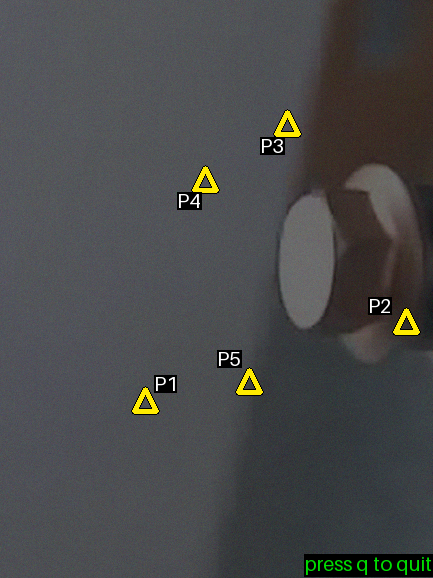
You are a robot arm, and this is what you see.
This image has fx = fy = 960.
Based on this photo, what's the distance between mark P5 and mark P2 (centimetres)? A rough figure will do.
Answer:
52 cm
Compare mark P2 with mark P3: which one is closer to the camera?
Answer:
mark P2
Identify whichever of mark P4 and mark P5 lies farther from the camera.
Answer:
mark P5
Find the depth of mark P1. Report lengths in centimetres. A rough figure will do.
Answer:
59 cm
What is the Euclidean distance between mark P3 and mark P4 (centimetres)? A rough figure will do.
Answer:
6 cm
